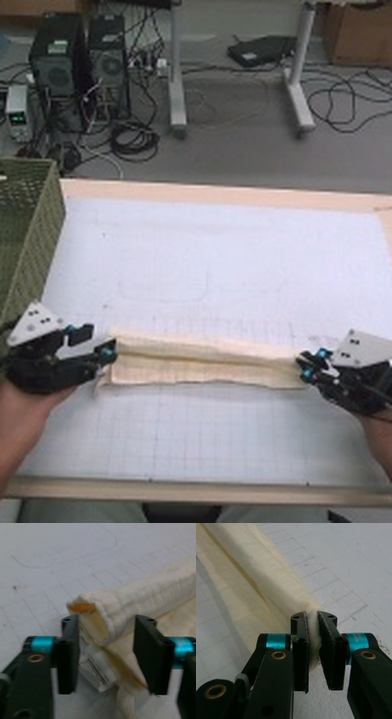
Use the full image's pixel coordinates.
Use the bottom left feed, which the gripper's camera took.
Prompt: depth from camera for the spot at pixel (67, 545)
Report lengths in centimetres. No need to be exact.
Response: ~23 cm

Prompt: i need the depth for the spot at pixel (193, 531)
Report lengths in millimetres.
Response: ~325 mm

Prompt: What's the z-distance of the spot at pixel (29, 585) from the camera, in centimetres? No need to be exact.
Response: ~17 cm

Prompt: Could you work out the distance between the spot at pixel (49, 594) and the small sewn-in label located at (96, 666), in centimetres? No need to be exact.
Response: ~9 cm

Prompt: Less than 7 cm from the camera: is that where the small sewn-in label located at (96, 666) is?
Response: no

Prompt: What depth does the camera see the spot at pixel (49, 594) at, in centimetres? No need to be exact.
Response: ~17 cm

